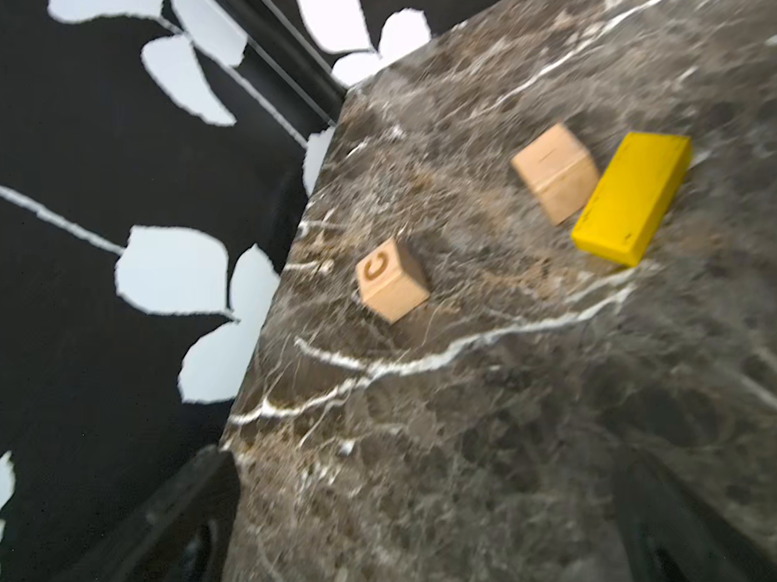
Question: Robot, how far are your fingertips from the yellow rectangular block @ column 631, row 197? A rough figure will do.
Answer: 0.14 metres

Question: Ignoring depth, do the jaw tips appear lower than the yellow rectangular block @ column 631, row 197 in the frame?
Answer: yes

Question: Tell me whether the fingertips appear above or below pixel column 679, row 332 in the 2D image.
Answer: below

